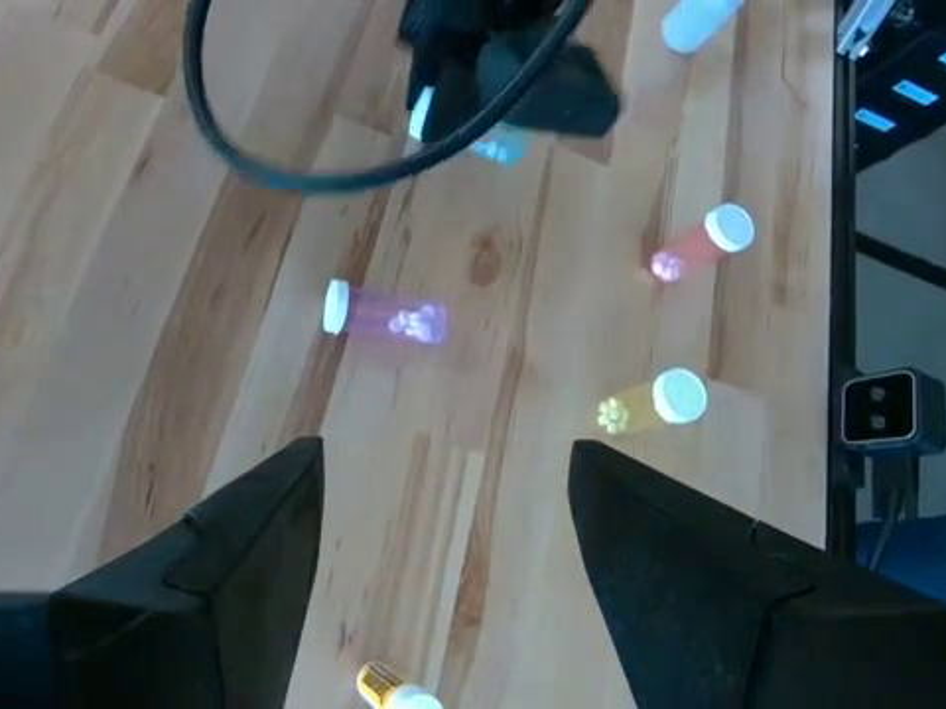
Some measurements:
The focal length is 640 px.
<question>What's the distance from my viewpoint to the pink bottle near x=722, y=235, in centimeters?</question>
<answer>~35.0 centimeters.</answer>
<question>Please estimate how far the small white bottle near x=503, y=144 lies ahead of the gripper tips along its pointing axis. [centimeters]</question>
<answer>~29.4 centimeters.</answer>
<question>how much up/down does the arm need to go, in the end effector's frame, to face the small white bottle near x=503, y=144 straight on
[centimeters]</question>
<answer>Up 4.7 centimeters.</answer>
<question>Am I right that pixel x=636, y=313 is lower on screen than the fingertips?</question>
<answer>No.</answer>
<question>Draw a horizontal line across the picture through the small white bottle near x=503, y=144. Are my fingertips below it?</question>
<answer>Yes.</answer>
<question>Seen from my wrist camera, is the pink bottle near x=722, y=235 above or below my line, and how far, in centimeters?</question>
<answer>Up 0.1 centimeters.</answer>
